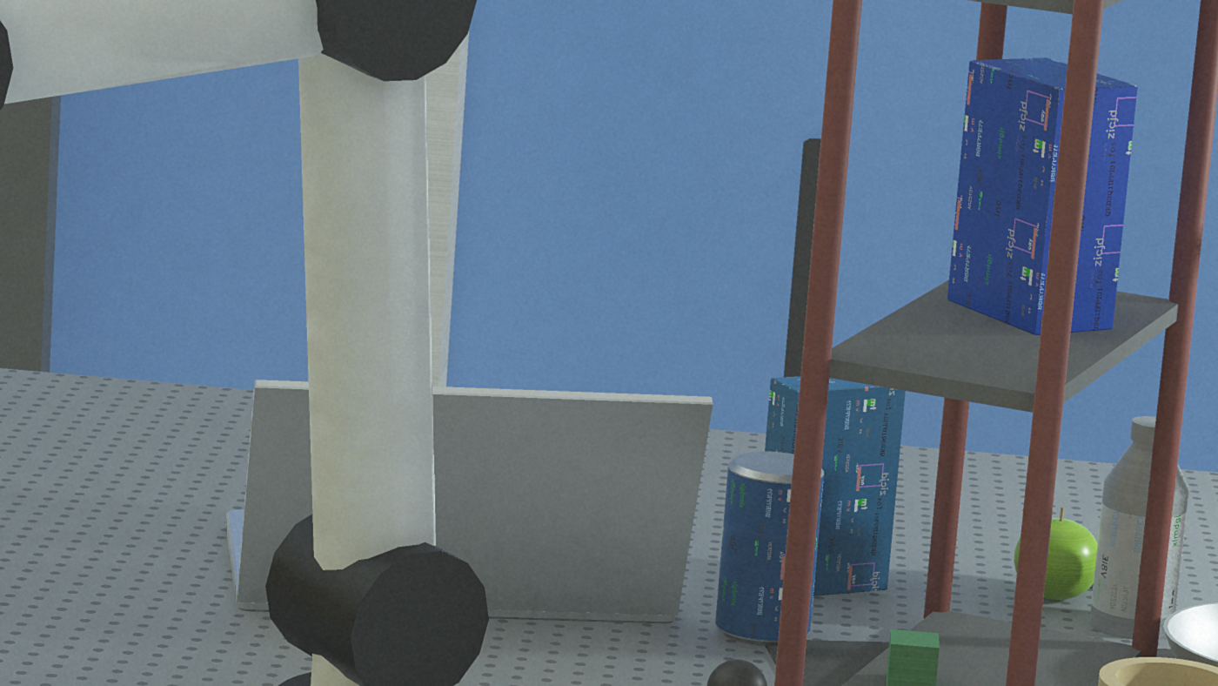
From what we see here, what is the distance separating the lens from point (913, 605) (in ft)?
9.789

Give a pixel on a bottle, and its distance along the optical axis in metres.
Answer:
(1129,537), 2.927 metres

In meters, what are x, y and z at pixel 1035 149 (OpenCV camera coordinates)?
(0.274, -0.124, 2.680)

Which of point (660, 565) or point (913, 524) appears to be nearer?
point (660, 565)

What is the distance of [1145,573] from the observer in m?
2.861

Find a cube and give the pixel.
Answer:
[913,658]

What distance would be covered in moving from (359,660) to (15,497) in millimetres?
641

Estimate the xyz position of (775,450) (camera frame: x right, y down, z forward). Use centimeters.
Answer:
(11.8, 7.6, 296.9)

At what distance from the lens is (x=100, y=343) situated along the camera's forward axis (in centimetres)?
489.5

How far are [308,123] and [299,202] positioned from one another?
250.2 centimetres

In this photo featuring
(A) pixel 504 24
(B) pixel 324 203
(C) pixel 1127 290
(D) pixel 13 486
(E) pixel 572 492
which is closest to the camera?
(B) pixel 324 203

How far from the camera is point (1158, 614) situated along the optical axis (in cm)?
286.9

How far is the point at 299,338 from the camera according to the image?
5007 mm

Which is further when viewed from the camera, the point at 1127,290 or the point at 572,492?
the point at 1127,290

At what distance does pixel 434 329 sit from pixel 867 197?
0.658m

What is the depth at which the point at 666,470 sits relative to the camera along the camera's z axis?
2.816m

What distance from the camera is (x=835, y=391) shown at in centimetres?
295.2

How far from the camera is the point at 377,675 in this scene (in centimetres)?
252.6

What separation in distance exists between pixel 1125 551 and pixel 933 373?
0.408 metres
